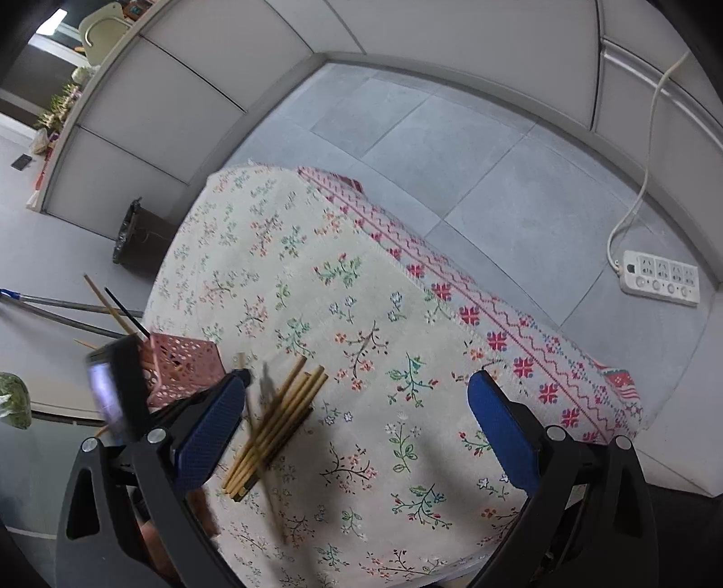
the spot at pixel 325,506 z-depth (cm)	21
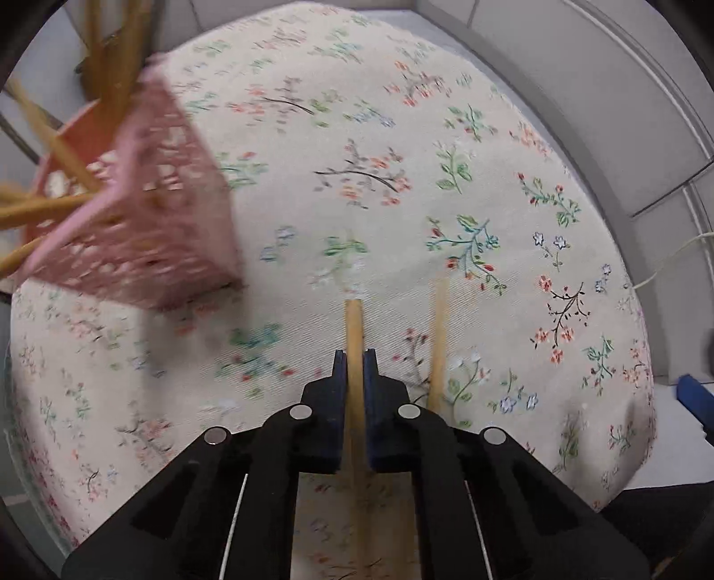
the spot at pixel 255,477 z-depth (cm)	5
